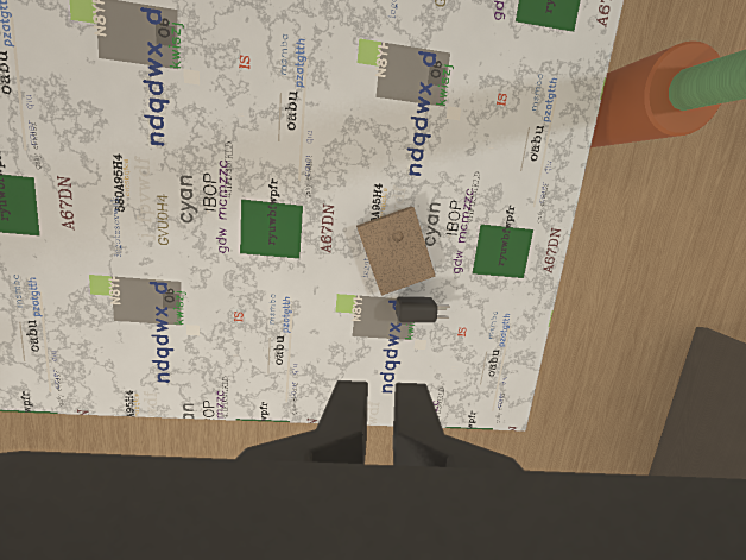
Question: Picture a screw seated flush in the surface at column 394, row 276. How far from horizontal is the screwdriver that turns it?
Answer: Around 90 degrees.

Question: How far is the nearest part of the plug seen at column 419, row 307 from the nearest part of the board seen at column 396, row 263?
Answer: Around 1.1 cm.

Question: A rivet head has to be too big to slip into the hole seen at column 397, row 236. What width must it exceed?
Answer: Around 1.2 cm.

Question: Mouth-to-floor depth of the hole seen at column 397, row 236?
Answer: Around 0.3 cm.

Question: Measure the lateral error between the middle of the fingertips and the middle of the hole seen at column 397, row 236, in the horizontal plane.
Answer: Around 4.7 cm.

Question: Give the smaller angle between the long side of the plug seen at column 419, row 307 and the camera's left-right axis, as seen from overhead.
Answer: Around 3 degrees.

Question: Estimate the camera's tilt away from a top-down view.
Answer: Around 15 degrees.

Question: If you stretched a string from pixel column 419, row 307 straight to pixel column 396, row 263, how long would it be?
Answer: Around 5.3 cm.

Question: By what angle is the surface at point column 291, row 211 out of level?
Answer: Around 0 degrees.

